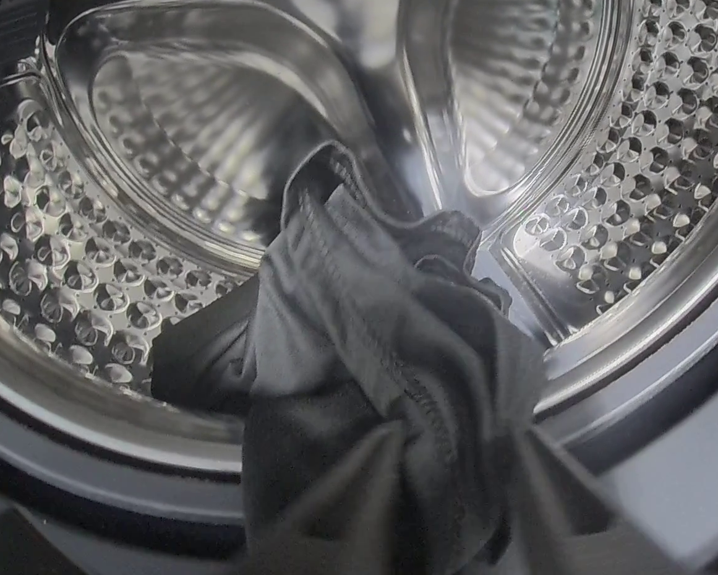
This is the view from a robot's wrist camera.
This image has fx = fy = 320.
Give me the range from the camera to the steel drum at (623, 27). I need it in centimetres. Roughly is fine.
16
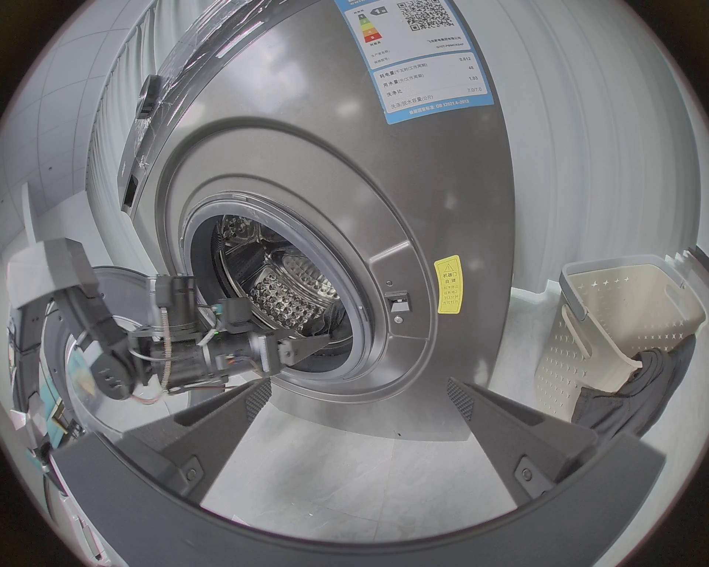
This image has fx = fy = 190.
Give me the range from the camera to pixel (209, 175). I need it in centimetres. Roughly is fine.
16
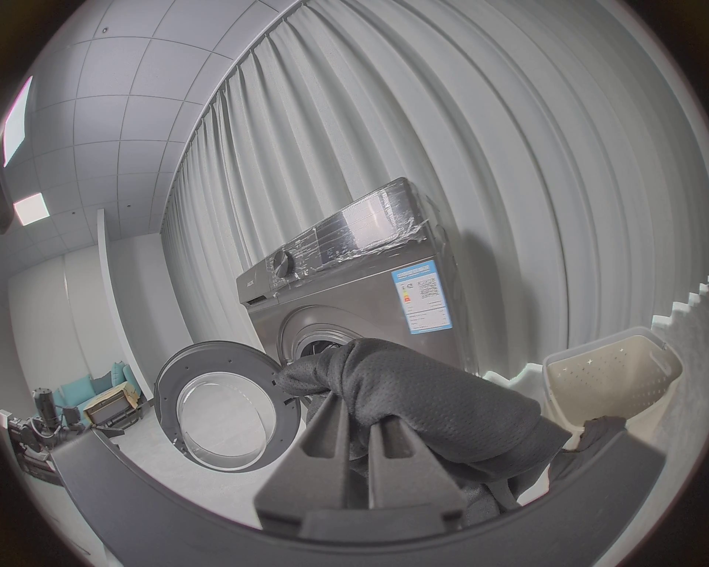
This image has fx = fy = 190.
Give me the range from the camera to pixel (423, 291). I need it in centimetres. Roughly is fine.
28
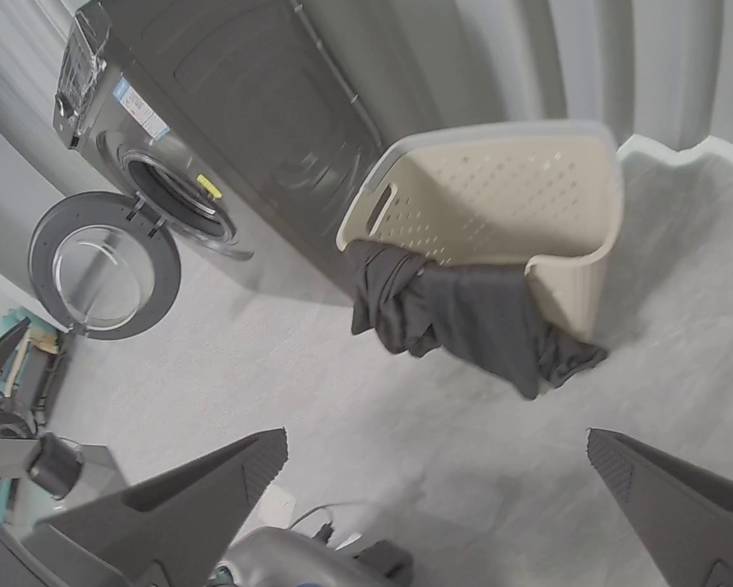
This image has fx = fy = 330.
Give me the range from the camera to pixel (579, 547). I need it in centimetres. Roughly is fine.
38
